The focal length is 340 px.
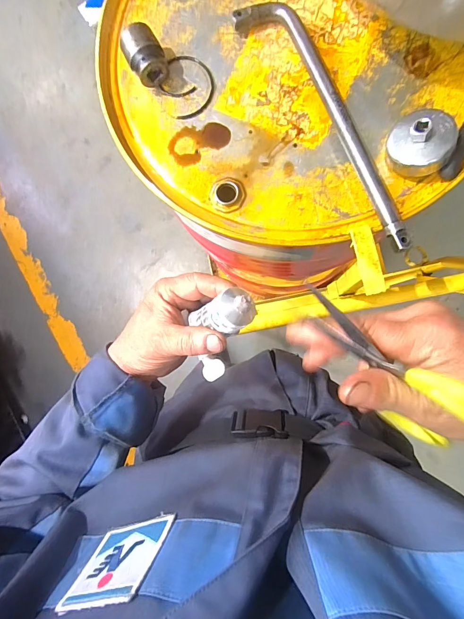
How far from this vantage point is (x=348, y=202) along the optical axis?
454 mm

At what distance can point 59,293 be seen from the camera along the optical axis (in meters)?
1.467

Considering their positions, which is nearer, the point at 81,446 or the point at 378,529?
the point at 378,529

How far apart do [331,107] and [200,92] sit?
188 millimetres

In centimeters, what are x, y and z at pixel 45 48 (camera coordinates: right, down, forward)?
(-84.9, -118.9, 155.1)

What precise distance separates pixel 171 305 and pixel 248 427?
0.484 ft

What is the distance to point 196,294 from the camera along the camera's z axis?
0.293m

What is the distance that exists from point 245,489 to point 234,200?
357mm

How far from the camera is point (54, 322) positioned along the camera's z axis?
1.454 metres

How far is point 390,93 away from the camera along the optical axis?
1.504 ft

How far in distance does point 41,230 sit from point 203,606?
65.01 inches

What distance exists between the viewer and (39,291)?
1.467 metres

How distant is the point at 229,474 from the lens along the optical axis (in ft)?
0.871

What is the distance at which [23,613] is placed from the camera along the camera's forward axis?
210 mm

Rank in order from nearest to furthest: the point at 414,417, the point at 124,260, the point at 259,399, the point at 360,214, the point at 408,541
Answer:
the point at 414,417, the point at 408,541, the point at 259,399, the point at 360,214, the point at 124,260

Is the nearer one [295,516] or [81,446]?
[295,516]

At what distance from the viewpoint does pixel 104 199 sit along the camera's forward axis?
4.738 ft

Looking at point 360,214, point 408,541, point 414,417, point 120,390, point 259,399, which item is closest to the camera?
point 414,417

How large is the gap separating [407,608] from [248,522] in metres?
0.094

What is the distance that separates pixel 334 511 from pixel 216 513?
8.0 cm

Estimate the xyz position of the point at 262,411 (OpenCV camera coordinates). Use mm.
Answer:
(33, 109, 365)

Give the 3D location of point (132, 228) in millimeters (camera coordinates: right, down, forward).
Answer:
(-415, -336, 1413)

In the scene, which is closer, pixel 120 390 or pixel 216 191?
pixel 120 390
